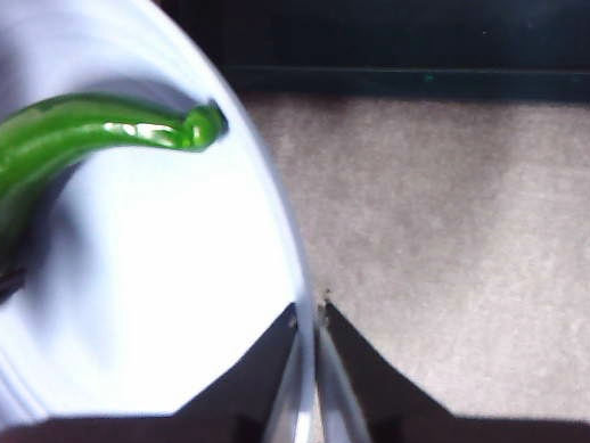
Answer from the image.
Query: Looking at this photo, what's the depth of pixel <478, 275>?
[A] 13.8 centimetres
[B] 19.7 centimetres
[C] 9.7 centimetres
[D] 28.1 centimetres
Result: B
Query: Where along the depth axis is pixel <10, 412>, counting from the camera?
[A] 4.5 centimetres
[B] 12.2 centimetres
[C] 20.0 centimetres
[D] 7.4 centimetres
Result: C
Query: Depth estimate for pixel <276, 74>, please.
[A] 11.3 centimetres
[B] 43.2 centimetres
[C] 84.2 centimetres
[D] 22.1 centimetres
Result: D
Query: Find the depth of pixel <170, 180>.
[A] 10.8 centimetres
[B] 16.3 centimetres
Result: B
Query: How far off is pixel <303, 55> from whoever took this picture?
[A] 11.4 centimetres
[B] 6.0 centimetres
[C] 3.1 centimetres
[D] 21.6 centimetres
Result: D
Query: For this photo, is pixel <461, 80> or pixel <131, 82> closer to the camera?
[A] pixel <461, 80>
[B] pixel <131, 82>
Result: B
